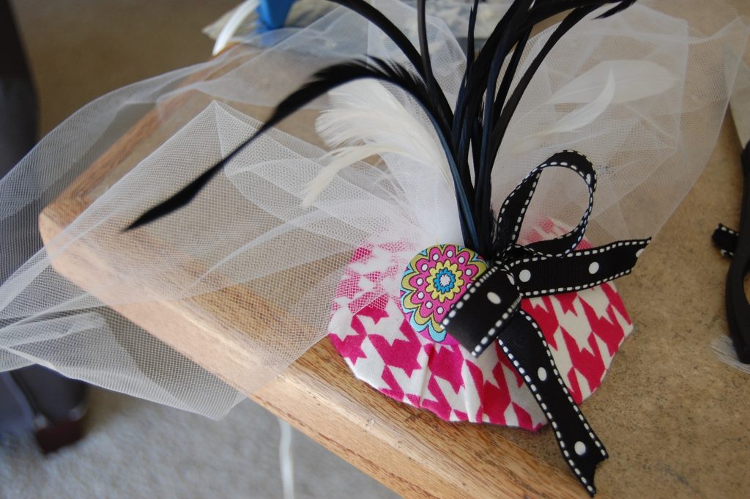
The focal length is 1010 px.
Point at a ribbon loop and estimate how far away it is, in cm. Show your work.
Pixel: (524, 198)
Edges: (498, 257), (588, 160)
Size in the image = √((588 - 498)² + (257 - 160)²) = 132 px
Real size ≈ 4.7 cm
Depth = focal length · real size / size in the image = 1010 · 4.7 / 132 = 36.0 cm
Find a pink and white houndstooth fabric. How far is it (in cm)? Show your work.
Pixel: (453, 366)
Edges: (329, 337), (611, 360)
Size in the image = √((611 - 329)² + (360 - 337)²) = 283 px
Real size ≈ 10.2 cm
Depth = focal length · real size / size in the image = 1010 · 10.2 / 283 = 36.4 cm
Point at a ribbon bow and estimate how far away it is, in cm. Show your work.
Pixel: (506, 291)
Edges: (506, 198), (590, 493)
Size in the image = √((590 - 506)² + (493 - 198)²) = 307 px
Real size ≈ 10.7 cm
Depth = focal length · real size / size in the image = 1010 · 10.7 / 307 = 35.2 cm
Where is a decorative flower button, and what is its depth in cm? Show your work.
Pixel: (437, 286)
Edges: (411, 326), (461, 246)
Size in the image = √((461 - 411)² + (326 - 246)²) = 94 px
Real size ≈ 3.3 cm
Depth = focal length · real size / size in the image = 1010 · 3.3 / 94 = 35.5 cm
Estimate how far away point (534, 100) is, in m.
0.418
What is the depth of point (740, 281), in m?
0.413
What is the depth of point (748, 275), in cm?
42.6
